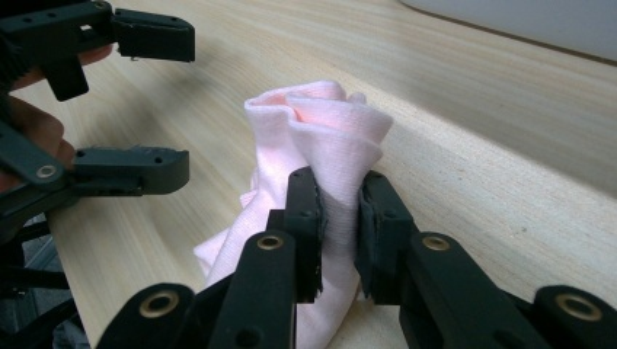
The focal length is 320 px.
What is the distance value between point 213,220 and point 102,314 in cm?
7.7

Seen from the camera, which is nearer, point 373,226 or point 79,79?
point 373,226

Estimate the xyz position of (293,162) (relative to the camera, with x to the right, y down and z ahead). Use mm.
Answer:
(-4, -3, 92)

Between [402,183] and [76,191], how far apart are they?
12.6 cm

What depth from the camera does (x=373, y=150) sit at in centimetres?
8.0

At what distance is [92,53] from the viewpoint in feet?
0.573

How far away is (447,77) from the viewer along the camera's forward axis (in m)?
0.132

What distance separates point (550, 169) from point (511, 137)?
16 millimetres

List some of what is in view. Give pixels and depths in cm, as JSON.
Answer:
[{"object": "pink cloth", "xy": [320, 137], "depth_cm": 7.7}]

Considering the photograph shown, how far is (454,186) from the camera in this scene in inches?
4.54

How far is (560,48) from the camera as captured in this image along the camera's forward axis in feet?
0.387

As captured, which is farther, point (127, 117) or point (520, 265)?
point (127, 117)

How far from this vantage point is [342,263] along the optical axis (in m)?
0.085

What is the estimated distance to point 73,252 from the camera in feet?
0.612

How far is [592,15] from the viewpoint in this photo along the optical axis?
0.097m

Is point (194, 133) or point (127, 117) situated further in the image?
point (127, 117)

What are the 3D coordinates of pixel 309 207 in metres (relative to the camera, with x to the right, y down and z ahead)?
(0.000, 0.007, 0.070)

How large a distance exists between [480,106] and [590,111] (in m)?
0.033
